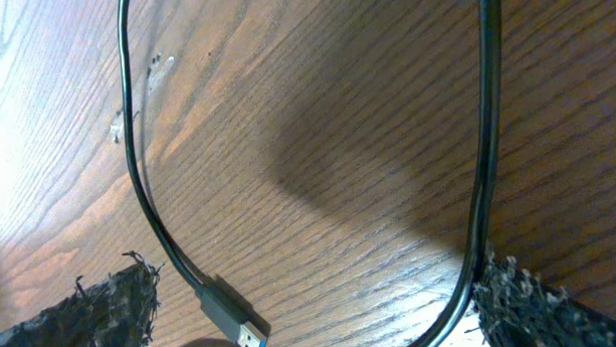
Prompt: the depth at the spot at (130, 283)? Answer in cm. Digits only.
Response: 8.2

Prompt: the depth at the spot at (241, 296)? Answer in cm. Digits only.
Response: 15.6

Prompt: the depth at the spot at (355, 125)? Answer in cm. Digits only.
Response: 11.8

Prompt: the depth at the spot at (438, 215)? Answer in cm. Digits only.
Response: 10.3

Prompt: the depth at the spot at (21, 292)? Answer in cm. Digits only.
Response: 34.3

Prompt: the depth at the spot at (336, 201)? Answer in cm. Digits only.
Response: 12.4

